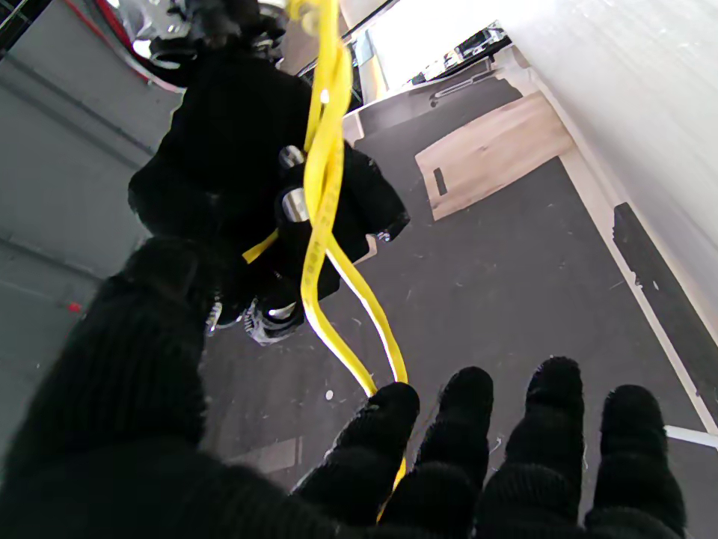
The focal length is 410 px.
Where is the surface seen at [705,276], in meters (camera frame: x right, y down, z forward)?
(0.399, 0.008, 0.430)

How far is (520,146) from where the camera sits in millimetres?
816

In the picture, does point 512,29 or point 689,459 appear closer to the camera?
point 689,459

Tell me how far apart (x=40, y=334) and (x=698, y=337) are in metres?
3.780

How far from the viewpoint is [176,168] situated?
7.20 inches

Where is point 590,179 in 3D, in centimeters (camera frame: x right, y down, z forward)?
(41.9, -16.3, 70.1)

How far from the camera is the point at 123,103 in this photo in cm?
379.4

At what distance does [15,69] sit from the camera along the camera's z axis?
3.272 metres

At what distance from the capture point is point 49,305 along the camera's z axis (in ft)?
10.487

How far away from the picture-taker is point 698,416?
477mm

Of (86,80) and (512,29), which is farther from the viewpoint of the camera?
(86,80)

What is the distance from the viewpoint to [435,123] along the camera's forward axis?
1016 mm

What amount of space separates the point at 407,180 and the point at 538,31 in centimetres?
43.0

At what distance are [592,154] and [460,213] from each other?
270 millimetres

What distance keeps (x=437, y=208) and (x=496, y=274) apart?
21.7cm

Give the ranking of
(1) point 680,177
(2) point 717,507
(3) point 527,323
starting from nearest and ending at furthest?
(1) point 680,177 < (2) point 717,507 < (3) point 527,323

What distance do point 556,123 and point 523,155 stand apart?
0.088 meters

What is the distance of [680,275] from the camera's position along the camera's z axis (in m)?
0.512

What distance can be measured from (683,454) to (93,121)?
4.323 m

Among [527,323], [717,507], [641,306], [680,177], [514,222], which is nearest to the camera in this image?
[680,177]

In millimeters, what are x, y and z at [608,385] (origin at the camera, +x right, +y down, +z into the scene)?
(359, 167, 552)

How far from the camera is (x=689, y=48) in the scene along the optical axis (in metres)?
0.258

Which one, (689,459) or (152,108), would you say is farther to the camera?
(152,108)
